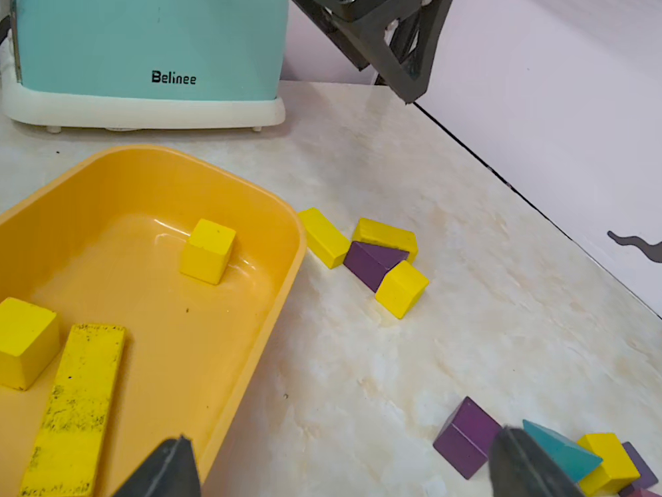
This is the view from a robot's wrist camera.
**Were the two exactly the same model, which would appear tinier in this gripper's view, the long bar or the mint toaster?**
the mint toaster

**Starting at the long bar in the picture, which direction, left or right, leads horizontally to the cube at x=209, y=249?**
right

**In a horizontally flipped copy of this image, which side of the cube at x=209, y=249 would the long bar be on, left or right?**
right

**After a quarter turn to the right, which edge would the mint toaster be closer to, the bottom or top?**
top

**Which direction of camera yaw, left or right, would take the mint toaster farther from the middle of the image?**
right

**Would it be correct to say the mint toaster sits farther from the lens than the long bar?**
yes

